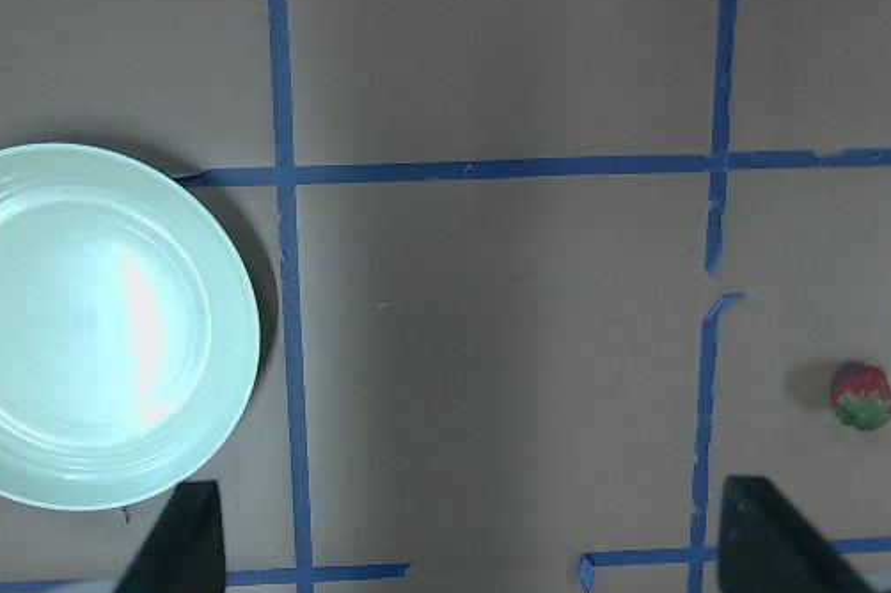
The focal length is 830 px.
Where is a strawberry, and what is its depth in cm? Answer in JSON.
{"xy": [863, 398], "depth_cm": 46.3}
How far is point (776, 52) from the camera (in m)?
0.45
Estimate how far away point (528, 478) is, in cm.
49.1
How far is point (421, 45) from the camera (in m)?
0.44
